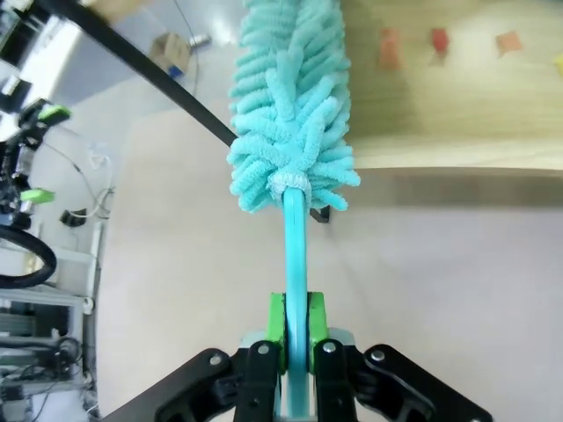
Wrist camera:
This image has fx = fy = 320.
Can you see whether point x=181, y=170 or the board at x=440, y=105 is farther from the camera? point x=181, y=170
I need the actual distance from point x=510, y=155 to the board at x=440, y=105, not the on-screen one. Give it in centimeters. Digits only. 6.4
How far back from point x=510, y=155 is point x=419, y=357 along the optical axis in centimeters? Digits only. 13.2
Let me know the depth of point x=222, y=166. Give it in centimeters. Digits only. 46.2
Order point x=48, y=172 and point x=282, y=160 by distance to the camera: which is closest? point x=282, y=160
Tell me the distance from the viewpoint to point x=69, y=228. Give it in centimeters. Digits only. 196.9
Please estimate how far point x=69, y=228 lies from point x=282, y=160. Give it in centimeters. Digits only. 239.0
